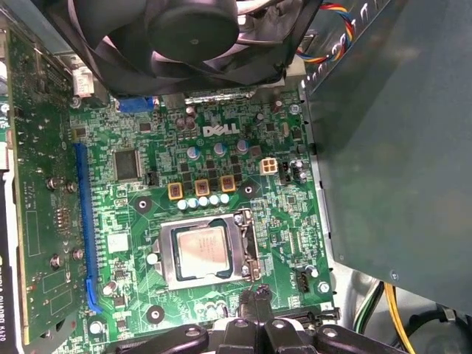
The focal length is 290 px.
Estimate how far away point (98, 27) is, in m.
0.112
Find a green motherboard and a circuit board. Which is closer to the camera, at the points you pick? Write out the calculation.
Green motherboard: at (197, 204), depth ≈ 20.2 cm
Circuit board: at (49, 234), depth ≈ 14.9 cm
Depths: 14.9 < 20.2
Closer: circuit board
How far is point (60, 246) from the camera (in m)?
0.157
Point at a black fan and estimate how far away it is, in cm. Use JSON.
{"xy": [148, 66], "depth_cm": 14.4}
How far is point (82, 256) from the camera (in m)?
0.183
